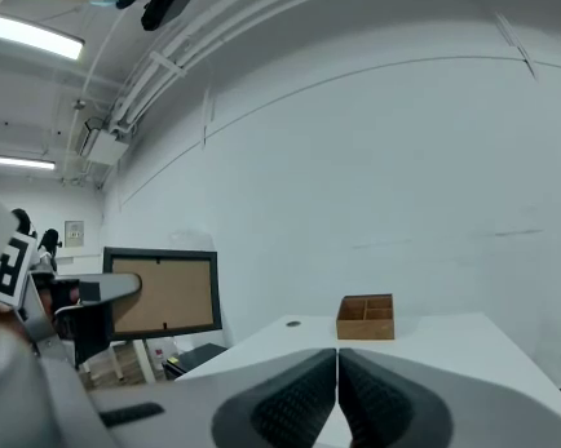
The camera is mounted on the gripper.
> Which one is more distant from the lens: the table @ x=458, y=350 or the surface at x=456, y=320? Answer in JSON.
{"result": "surface at x=456, y=320"}
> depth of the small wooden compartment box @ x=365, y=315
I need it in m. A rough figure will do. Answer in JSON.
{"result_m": 0.55}
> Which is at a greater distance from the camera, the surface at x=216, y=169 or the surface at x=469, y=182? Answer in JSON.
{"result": "surface at x=216, y=169"}
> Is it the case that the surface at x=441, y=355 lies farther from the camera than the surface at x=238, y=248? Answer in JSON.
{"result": false}
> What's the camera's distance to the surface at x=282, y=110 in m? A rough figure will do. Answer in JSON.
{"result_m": 1.31}
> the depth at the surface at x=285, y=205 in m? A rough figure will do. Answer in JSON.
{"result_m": 1.21}
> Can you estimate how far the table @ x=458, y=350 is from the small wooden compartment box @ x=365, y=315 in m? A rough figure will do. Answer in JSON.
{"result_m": 0.31}
